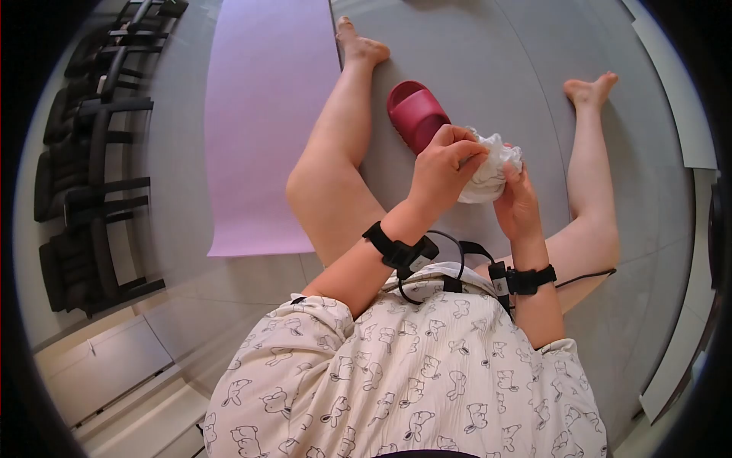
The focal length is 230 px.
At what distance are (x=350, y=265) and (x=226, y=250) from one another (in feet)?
2.021

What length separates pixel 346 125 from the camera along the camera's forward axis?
414 millimetres

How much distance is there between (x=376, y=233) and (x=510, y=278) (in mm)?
226

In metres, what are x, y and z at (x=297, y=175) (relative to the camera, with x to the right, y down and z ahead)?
(-0.132, -0.112, 0.401)

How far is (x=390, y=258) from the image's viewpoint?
0.960ft

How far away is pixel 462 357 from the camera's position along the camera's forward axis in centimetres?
19.1

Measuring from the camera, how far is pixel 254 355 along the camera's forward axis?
167 mm

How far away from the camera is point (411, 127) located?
433 mm

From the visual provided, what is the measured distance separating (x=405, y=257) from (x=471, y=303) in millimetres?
108

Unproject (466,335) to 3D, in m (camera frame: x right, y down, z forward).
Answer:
(0.104, 0.106, 0.221)

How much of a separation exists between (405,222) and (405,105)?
28.8cm

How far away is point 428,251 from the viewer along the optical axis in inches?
12.73

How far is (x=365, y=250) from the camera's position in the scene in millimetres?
300

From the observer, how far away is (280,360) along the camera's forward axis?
0.564 ft

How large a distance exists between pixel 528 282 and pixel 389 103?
46.0 cm

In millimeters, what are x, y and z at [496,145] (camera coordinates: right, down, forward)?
(174, -126, 270)

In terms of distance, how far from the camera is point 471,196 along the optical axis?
32.3cm
